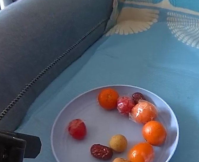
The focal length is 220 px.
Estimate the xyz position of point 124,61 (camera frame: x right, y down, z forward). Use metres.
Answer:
(0.056, -0.045, 0.499)

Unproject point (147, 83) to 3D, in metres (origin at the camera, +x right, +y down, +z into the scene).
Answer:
(0.094, 0.004, 0.433)

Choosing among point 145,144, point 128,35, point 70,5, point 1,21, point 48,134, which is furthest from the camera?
point 128,35

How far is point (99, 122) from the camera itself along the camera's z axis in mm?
369

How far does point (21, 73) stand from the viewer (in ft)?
1.333

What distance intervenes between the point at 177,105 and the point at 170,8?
358 mm

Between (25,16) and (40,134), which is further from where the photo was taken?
(25,16)

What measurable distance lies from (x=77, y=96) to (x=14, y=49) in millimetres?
153

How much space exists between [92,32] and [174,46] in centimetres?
21.7

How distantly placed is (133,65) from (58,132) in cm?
22.8

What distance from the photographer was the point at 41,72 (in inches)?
17.87

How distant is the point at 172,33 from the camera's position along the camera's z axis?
1.882ft

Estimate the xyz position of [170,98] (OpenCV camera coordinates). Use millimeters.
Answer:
(130, 31, 395)

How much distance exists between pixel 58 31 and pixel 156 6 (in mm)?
313

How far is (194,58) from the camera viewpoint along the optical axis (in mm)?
475

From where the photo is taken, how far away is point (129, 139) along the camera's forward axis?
33.2 centimetres

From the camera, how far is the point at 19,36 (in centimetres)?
40.8

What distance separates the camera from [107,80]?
452 mm

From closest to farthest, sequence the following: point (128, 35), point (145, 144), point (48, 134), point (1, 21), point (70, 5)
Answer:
point (145, 144) < point (48, 134) < point (1, 21) < point (70, 5) < point (128, 35)

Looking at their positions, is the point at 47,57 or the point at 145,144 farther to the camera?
the point at 47,57

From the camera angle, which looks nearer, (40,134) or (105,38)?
(40,134)

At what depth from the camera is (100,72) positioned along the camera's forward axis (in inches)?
18.62

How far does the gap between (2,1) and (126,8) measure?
51.8 cm
